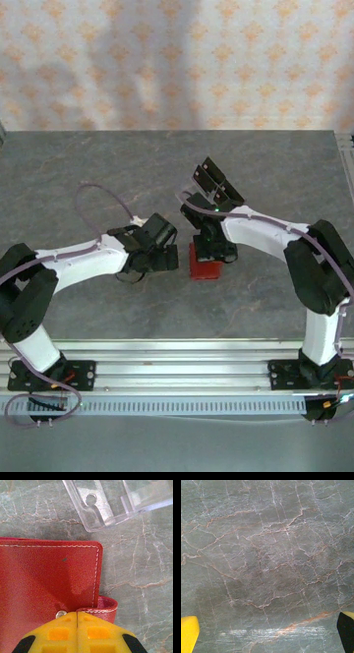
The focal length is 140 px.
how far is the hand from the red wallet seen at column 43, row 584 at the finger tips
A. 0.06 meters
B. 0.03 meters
B. 0.03 meters
